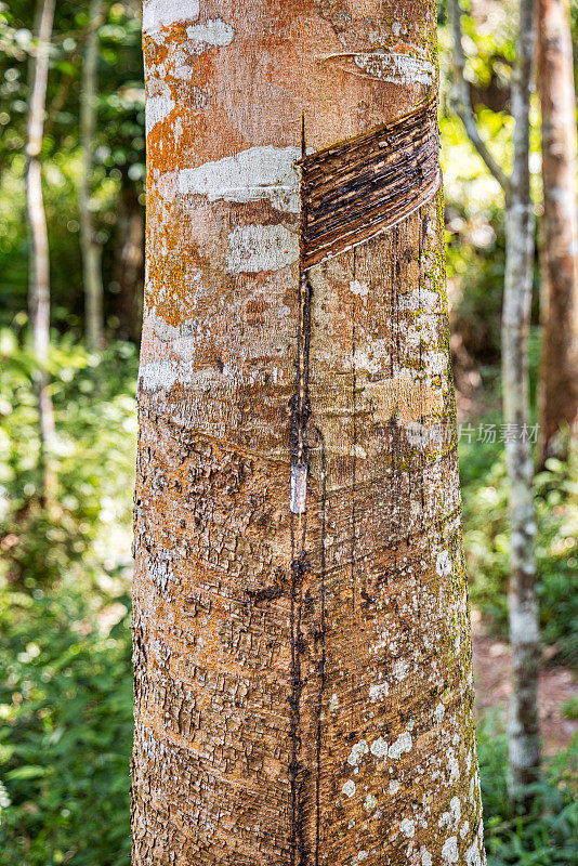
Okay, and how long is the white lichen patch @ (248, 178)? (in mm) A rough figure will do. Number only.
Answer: 90
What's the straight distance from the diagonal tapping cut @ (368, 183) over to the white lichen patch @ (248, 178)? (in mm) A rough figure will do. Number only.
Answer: 93
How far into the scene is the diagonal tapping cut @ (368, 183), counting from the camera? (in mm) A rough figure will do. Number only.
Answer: 816
